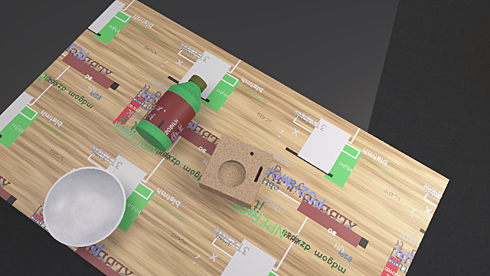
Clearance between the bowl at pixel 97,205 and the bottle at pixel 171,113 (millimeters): 77
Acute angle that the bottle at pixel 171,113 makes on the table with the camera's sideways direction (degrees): 56
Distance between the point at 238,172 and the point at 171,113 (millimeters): 137
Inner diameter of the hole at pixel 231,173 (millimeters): 44
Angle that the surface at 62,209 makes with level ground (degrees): 39
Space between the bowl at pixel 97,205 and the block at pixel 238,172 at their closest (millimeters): 109
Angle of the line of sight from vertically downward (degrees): 23
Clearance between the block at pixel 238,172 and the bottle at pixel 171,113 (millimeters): 56
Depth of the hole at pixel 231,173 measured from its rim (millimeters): 9
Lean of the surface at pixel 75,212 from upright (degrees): 90
